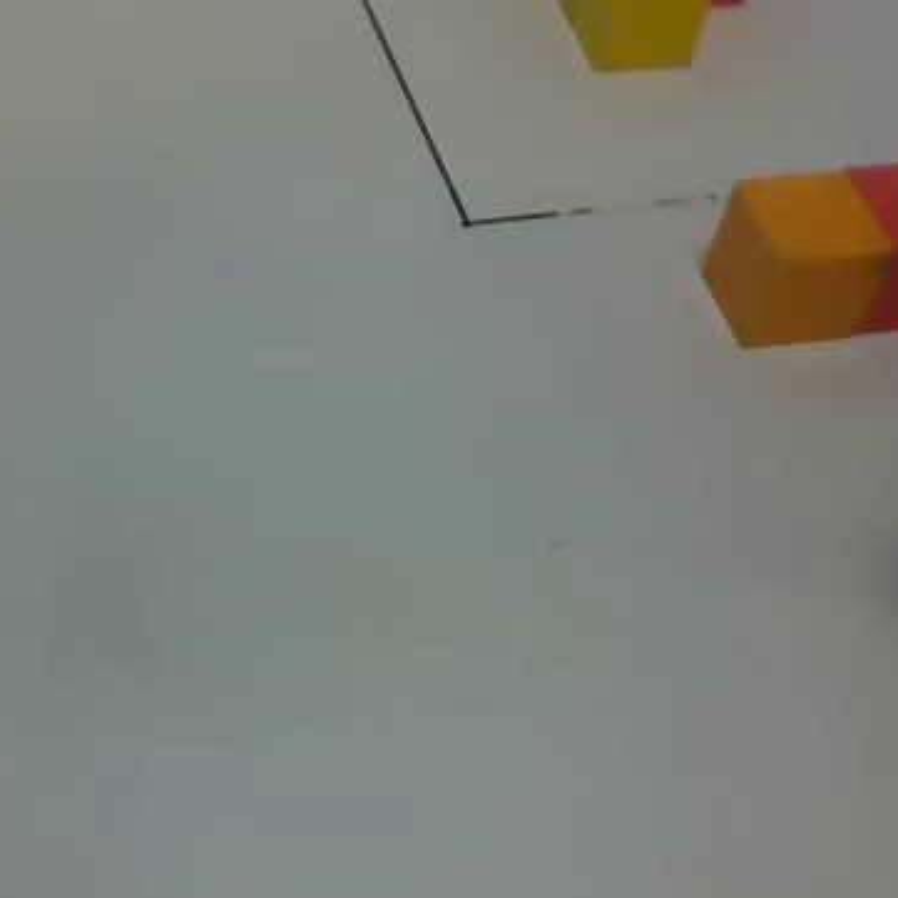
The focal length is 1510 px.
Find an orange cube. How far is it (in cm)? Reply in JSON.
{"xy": [802, 257], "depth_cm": 47.9}
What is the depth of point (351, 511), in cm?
45.8
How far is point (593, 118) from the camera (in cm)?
57.6
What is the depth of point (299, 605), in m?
0.437
